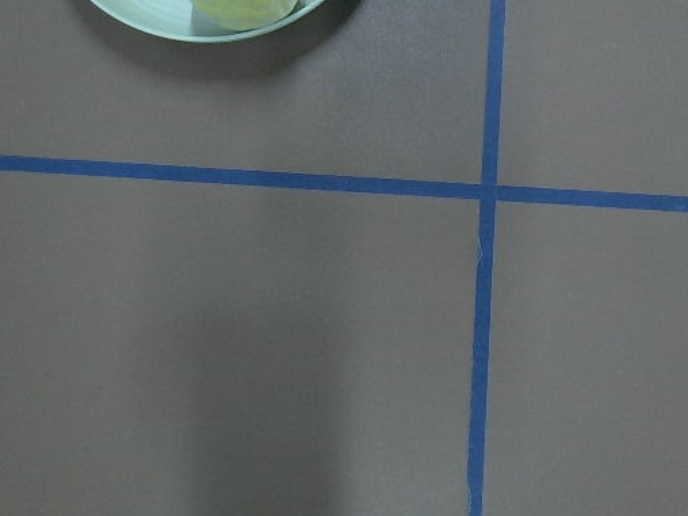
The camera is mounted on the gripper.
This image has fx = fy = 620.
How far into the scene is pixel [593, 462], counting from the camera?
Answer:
It's about 15.2 inches away.
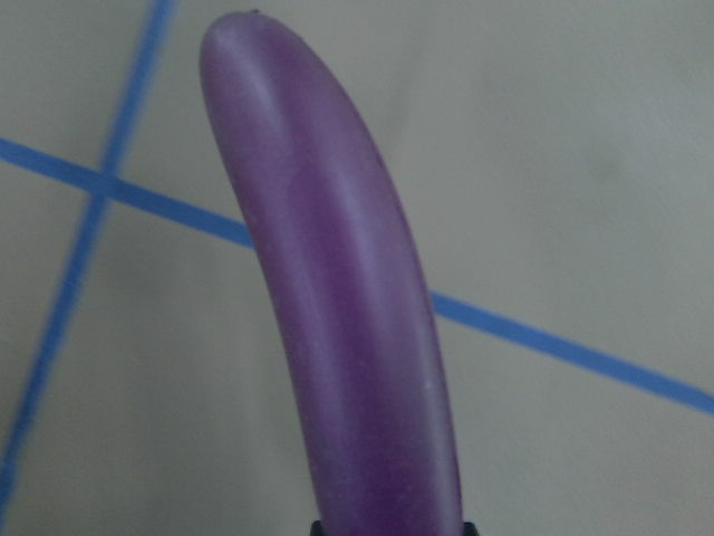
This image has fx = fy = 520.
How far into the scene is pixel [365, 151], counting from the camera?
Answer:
It's about 4.6 inches away.
